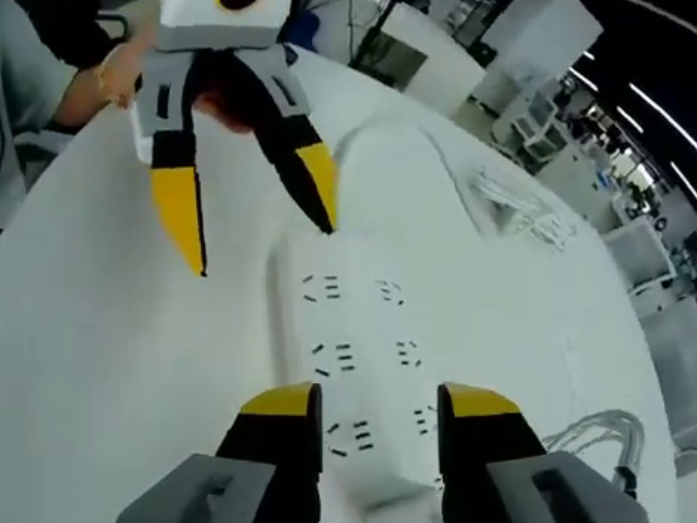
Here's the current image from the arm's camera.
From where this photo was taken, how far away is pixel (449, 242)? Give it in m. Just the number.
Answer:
0.341
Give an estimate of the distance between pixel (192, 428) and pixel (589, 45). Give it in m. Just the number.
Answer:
5.166
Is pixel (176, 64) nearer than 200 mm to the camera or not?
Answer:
Yes
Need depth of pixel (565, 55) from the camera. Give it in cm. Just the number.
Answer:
282.6
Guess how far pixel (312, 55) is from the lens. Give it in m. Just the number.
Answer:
0.487
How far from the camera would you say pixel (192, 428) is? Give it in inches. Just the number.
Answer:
5.5
